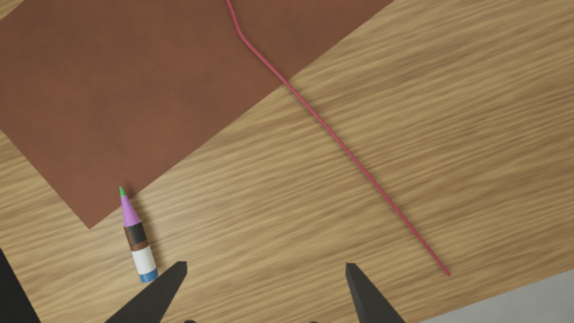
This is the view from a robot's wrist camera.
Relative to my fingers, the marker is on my left.
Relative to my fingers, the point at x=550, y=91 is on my right.
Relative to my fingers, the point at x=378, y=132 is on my right.
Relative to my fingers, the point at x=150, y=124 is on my left.
